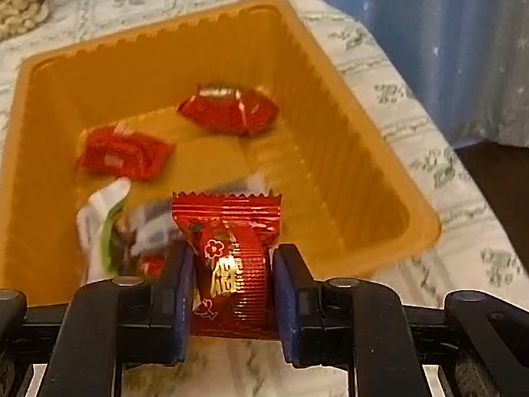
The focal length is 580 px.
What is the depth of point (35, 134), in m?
0.37
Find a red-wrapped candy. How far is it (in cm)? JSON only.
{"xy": [117, 151], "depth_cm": 38.9}
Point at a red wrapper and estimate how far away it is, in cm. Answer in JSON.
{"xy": [232, 231], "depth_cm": 14.6}
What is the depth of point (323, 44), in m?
0.49
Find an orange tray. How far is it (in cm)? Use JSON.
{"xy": [355, 213], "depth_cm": 30.6}
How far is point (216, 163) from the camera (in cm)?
39.9
